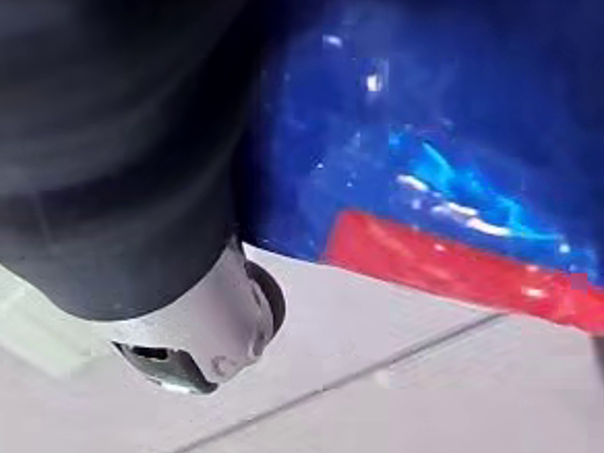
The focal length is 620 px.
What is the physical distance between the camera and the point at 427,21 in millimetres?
68

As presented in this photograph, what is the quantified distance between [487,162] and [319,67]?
2.1cm

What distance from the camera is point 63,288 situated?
0.077 meters

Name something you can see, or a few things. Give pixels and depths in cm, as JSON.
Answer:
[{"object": "blue tube", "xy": [586, 79], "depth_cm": 6.2}]

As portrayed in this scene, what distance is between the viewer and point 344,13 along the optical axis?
0.068 meters

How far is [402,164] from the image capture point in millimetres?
74

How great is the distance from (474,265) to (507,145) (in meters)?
0.016

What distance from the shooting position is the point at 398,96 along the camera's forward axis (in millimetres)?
71

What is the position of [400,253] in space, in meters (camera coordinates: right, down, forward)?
(0.012, 0.003, 0.081)

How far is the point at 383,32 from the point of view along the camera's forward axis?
69mm

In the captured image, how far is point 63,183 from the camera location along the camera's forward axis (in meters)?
0.065

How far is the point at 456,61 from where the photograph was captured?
6.8 cm

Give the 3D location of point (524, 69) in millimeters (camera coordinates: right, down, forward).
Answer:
(22, -15, 65)
